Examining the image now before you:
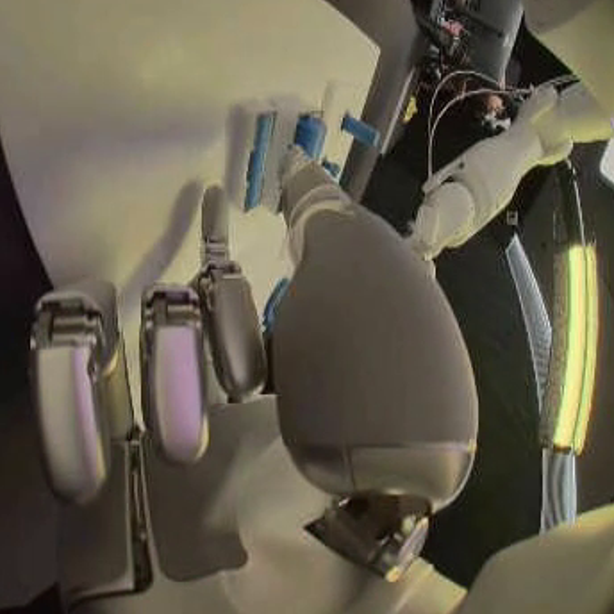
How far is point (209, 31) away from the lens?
66 millimetres

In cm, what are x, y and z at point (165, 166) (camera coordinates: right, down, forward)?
(-6.3, -5.0, 8.7)

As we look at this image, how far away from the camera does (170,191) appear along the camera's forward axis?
0.098 m

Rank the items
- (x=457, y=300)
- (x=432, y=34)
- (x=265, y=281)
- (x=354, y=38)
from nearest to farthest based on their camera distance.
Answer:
(x=354, y=38) < (x=265, y=281) < (x=432, y=34) < (x=457, y=300)

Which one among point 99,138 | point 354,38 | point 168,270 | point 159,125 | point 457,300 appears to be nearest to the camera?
point 99,138

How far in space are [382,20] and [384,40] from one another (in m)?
0.042

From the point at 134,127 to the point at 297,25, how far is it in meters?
0.115

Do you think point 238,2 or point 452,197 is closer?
point 238,2

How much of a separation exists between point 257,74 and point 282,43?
0.026m

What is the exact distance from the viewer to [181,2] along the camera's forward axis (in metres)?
0.049

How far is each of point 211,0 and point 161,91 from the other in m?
0.039

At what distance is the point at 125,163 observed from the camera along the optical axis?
69 mm

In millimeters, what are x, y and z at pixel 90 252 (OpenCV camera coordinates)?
(-90, -15, 72)

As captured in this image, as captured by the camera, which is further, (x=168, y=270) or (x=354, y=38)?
(x=354, y=38)

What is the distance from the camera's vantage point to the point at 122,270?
0.094m

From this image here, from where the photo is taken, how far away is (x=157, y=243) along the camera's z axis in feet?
0.353

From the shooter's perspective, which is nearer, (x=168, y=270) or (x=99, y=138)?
(x=99, y=138)

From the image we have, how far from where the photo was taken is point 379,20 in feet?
0.684

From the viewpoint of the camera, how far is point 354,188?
1.858 feet

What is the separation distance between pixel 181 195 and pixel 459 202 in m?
0.431

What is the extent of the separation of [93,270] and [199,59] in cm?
9.0

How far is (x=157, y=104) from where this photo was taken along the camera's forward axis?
0.067 metres

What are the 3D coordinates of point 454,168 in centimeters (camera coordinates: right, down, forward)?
(28.6, -19.2, 38.1)
